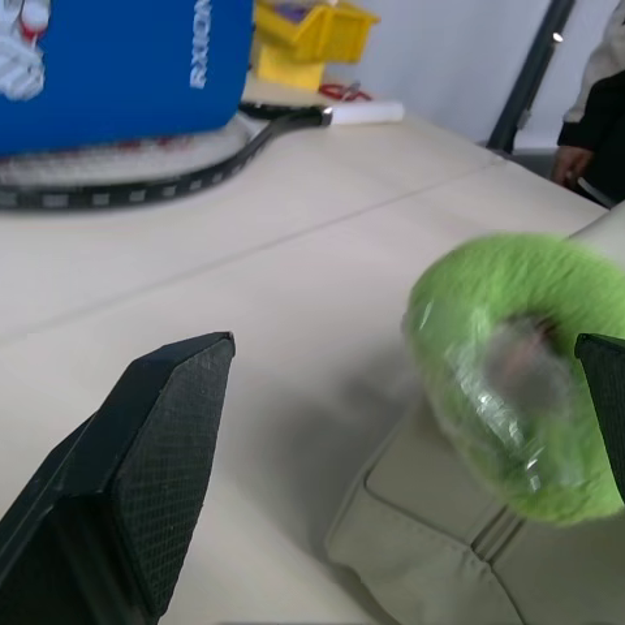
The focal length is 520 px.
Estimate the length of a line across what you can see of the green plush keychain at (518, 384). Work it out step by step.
Physical size ≈ 6.1 cm
Opposite edges: (498, 492), (546, 236)
Apparent size = √((546 − 498)² + (492 − 236)²) = 260 px
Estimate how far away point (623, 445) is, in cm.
8.6
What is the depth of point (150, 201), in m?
0.386
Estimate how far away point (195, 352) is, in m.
0.083
